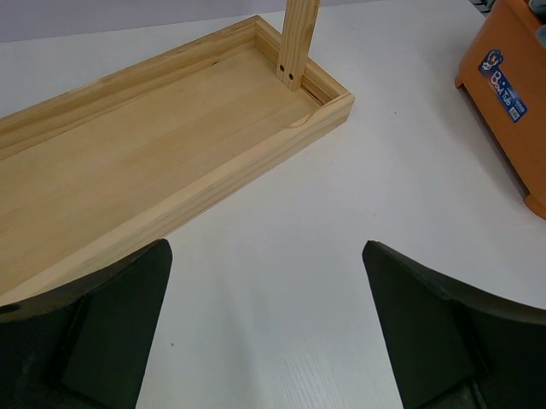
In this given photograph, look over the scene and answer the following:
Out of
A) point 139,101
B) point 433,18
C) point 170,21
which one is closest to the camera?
point 139,101

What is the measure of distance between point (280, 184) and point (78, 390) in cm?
39.7

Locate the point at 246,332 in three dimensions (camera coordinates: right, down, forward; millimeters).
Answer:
(-30, 139, 368)

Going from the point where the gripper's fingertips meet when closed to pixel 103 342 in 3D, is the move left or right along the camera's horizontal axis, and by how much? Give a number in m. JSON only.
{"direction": "left", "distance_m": 0.045}

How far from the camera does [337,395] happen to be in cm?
34.6

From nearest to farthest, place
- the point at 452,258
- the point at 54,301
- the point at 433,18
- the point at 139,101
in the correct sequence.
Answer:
the point at 54,301
the point at 452,258
the point at 139,101
the point at 433,18

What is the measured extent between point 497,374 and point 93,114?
536 mm

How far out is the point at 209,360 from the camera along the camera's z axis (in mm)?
350

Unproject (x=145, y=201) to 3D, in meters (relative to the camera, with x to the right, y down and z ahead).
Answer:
(-0.165, -0.008, 0.425)

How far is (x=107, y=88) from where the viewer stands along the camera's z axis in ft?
1.51

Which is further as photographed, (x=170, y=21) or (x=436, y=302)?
(x=170, y=21)

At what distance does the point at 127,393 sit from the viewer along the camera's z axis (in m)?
0.10

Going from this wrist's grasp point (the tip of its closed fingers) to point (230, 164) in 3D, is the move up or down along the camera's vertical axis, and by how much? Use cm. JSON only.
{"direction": "up", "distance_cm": 7.2}

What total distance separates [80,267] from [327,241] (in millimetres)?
283

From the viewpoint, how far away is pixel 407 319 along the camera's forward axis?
10.6 centimetres

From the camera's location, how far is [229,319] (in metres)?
0.37

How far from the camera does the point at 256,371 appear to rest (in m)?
0.35

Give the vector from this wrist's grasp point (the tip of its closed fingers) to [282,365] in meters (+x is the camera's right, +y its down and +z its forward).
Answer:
(0.011, 0.150, 0.206)

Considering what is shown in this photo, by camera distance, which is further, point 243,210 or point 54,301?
point 243,210

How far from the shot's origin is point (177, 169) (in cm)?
45.3

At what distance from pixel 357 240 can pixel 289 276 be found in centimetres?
10.4

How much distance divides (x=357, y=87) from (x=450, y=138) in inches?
6.98

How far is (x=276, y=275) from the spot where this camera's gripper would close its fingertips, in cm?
26.0

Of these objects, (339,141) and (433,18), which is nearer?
(339,141)

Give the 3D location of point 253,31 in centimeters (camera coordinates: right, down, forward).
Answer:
(-3.5, -29.9, 55.9)

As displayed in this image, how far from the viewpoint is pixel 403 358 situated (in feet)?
0.36

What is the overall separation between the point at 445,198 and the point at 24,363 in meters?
0.52
